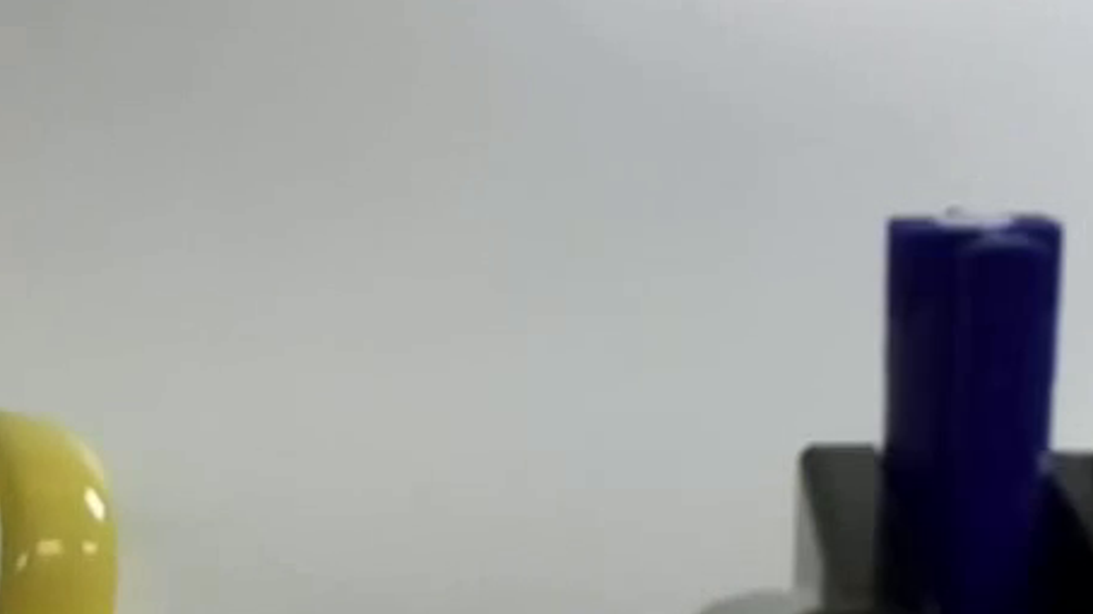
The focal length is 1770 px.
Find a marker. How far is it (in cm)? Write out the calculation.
Pixel: (976, 367)
Edge pixels: (885, 438), (1049, 441)
Size in pixels = sqrt((1049 - 885)^2 + (441 - 438)^2) = 164 px
Physical size ≈ 1.4 cm
Depth = focal length * physical size / size in pixels = 1770 * 1.4 / 164 = 15.1 cm
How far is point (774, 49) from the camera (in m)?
0.436
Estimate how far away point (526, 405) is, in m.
0.378
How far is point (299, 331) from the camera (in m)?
0.341
